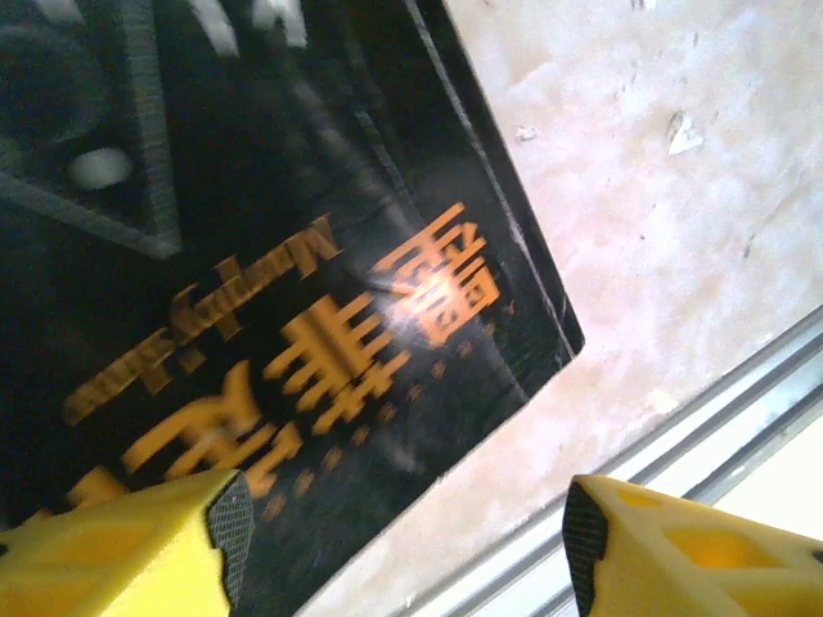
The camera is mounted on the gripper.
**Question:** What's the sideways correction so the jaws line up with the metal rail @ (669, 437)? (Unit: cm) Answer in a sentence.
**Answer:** The lateral move that lines the hand up with the metal rail @ (669, 437) is 10 centimetres to the right.

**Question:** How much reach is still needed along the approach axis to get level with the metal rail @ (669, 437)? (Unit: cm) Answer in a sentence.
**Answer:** The gripper's remaining advance to be level with the metal rail @ (669, 437) is 9 centimetres.

